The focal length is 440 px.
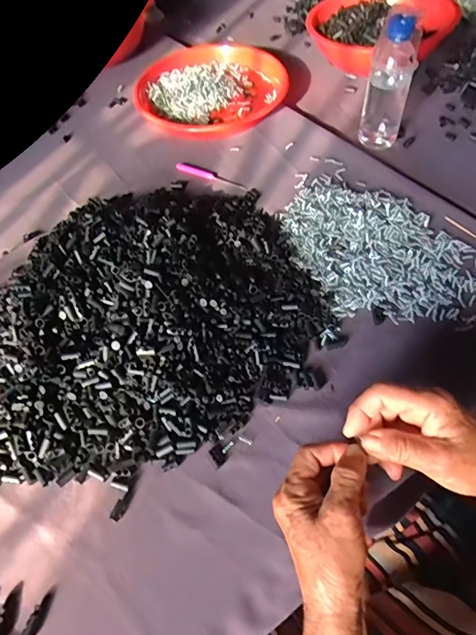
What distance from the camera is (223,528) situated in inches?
15.10

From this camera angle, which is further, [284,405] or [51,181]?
[51,181]

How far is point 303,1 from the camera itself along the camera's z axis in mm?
958

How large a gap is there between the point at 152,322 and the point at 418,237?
0.346m

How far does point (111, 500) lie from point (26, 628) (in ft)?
0.356

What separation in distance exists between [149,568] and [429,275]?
42.5 centimetres

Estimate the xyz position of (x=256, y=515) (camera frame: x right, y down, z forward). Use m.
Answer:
(0.016, 0.175, 0.387)

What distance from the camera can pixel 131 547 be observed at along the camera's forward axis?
37.8 centimetres

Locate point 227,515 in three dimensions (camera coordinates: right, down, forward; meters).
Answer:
(-0.010, 0.175, 0.388)

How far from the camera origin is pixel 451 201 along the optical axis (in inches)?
23.16

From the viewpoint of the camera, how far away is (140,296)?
18.81 inches

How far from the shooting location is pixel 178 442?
1.347ft

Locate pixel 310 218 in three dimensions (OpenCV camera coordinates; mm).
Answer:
(93, -128, 569)

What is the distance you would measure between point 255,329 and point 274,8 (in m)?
0.863

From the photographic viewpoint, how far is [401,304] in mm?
500

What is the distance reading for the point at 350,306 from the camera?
1.632 ft

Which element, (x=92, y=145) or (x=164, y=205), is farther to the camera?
(x=92, y=145)

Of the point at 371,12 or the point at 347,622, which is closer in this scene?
the point at 347,622

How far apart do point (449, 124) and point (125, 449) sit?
0.679 metres

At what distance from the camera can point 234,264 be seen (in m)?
0.520

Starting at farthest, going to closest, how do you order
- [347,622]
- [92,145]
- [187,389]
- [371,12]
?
[371,12] → [92,145] → [187,389] → [347,622]

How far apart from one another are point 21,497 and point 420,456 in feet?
1.140

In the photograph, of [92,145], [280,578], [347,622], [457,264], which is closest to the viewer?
[347,622]
